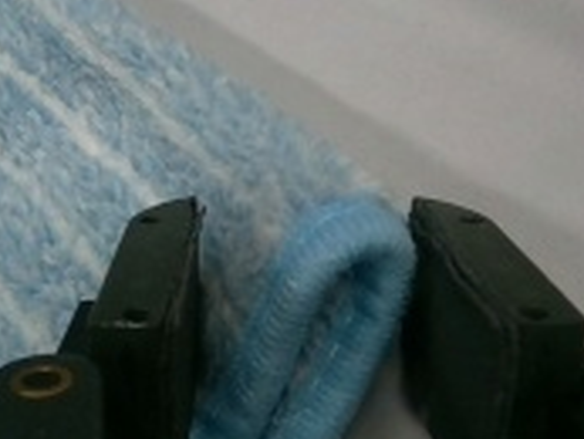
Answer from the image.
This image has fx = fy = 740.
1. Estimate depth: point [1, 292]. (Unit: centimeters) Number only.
9.6
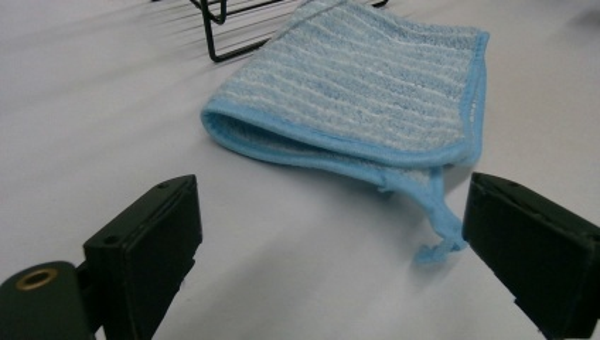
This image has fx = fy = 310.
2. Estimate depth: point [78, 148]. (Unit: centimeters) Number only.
16.5
